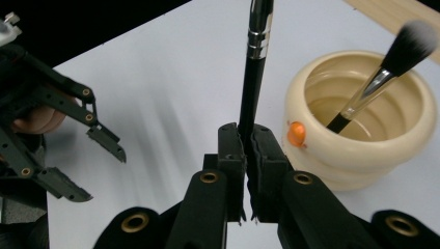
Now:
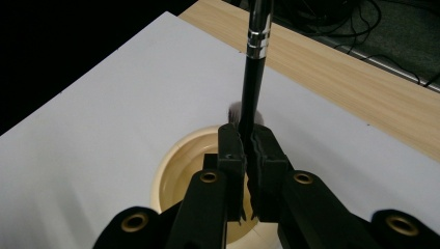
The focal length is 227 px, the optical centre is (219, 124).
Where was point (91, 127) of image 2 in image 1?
[189, 49]
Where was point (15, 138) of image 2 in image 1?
[117, 45]
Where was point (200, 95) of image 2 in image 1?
[304, 43]
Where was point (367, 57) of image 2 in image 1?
out of view
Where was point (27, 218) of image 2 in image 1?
[125, 111]
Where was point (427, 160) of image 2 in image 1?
out of view
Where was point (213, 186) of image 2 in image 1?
on the gripper
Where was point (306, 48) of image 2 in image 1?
[426, 21]
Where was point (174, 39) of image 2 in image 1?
out of view
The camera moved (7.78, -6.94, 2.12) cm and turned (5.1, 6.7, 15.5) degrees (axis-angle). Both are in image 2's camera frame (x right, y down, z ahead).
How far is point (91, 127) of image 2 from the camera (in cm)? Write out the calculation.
In image 1: (189, 49)
Lens distortion: small
Corrected for the turn = (189, 49) rotated by (-5.1, -6.7, -15.5) degrees = (146, 83)
Disparity in x = 146 - 91 = 55 px
Pixels from centre = 146 - 219 = -73 px
Depth = (focal length * move right - pixels from centre * move ahead) / disparity = (227 * 7.78 - (-73) * 2.12) / 55 = (1766.06 - (-154.76)) / 55 = 1920.82 / 55 = 34.9 cm
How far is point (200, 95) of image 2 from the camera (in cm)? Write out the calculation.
In image 1: (304, 43)
Lens distortion: small
Corrected for the turn = (304, 43) rotated by (-5.1, -6.7, -15.5) degrees = (253, 52)
Disparity in x = 253 - 200 = 53 px
Pixels from centre = 253 - 219 = 34 px
Depth = (focal length * move right - pixels from centre * move ahead) / disparity = (227 * 7.78 - 34 * 2.12) / 53 = (1766.06 - 72.08) / 53 = 1693.98 / 53 = 32.0 cm
